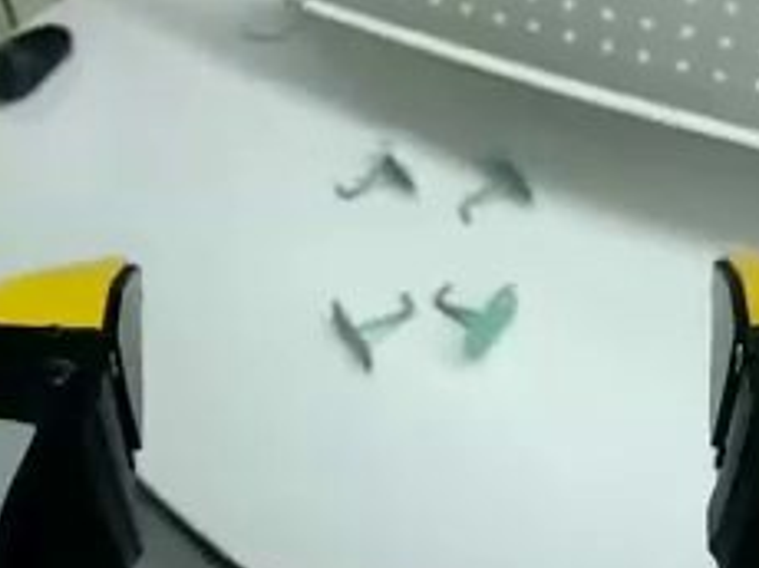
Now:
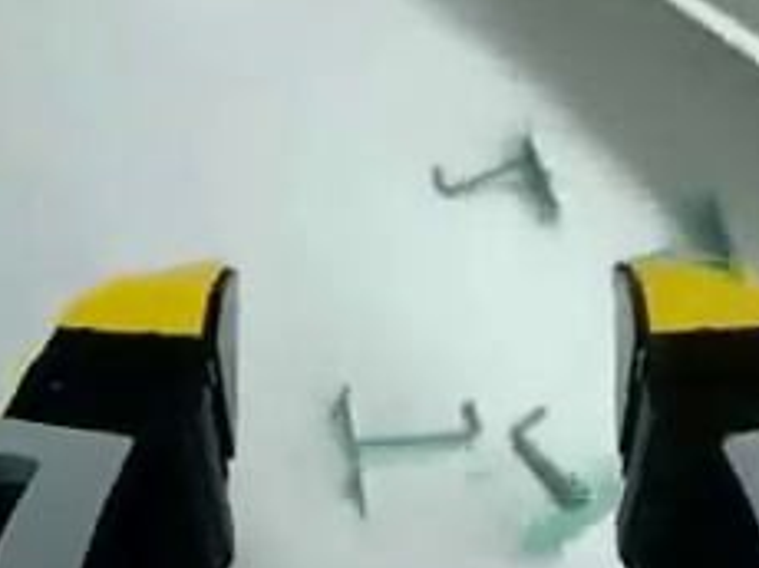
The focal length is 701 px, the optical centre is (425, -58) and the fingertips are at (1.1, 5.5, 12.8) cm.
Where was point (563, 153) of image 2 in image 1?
[412, 157]
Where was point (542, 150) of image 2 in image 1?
[399, 158]
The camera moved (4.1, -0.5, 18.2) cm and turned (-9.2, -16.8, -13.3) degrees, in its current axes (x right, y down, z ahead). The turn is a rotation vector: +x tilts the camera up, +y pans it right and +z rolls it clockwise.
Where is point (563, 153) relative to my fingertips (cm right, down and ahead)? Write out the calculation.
Match in image 1: (412, 157)
Lens distortion: small
With the camera's turn undone = (412, 157) rotated by (9.2, 16.8, 13.3) degrees = (581, 58)
Parallax in y = 58 - 153 = -95 px
Pixels from centre = 58 - (-58) = 116 px
Depth = (focal length × move down - pixels from centre × move ahead) / parallax = (701 × (-0.5) - 116 × 18.2) / (-95) = (-350.5 - 2111.2) / (-95) = -2461.7 / (-95) = 25.9 cm
Right of the camera ≈ 5.4 cm
Down from the camera ≈ 8.2 cm
From the fingertips = (right, down, depth) - fingertips = (5.4, 8.2, 25.9) - (1.1, 5.5, 12.8) = (4.3, 2.7, 13.1) cm
Would the fingertips close on that exact spot? no
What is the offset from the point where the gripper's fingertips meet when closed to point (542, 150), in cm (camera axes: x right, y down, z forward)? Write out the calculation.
Match in image 1: (399, 158)
Lens distortion: small
With the camera's turn undone = (399, 158) rotated by (9.2, 16.8, 13.3) degrees = (568, 56)
Parallax in y = 56 - 150 = -94 px
Pixels from centre = 56 - (-58) = 114 px
Depth = (focal length × move down - pixels from centre × move ahead) / parallax = (701 × (-0.5) - 114 × 18.2) / (-94) = (-350.5 - 2074.8) / (-94) = -2425.3 / (-94) = 25.8 cm
Right of the camera ≈ 4.5 cm
Down from the camera ≈ 7.9 cm
From the fingertips = (right, down, depth) - fingertips = (4.5, 7.9, 25.8) - (1.1, 5.5, 12.8) = (3.4, 2.4, 13.0) cm
Would the fingertips close on that exact spot? no
